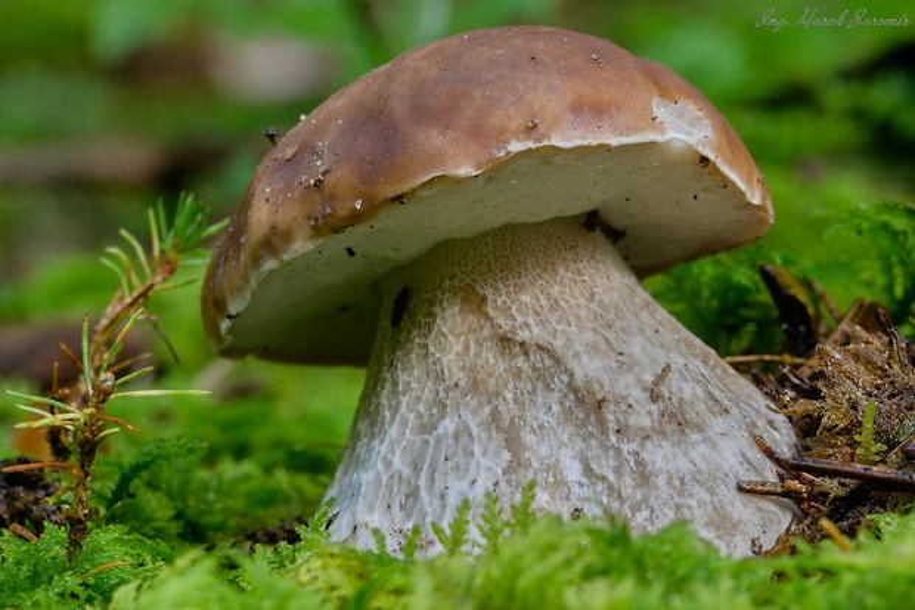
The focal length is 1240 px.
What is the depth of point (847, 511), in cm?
22.1
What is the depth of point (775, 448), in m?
0.237
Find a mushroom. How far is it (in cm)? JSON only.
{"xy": [508, 288], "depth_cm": 24.7}
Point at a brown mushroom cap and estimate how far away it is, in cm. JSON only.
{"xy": [472, 182], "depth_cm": 21.3}
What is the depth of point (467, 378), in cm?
23.9
